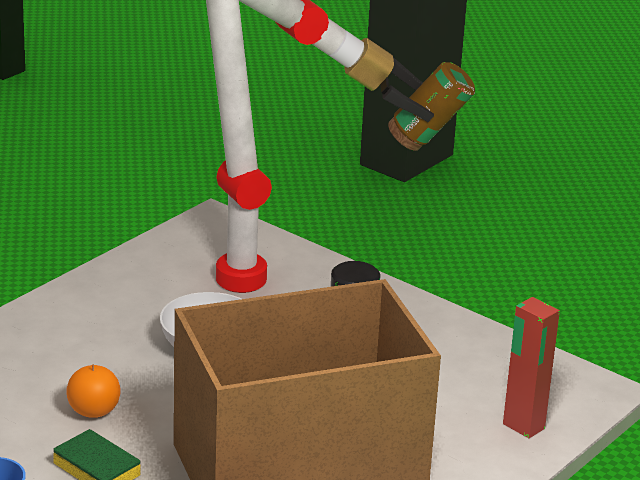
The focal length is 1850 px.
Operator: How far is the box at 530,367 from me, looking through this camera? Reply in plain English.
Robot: 2.57 metres or so.
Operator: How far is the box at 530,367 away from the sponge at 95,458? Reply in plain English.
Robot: approx 0.61 metres
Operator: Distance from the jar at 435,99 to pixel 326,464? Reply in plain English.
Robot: Straight line: 0.76 metres.
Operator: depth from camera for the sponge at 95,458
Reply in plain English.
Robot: 2.49 metres from the camera.
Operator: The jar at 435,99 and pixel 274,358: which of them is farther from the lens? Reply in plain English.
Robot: The jar at 435,99 is the more distant one.
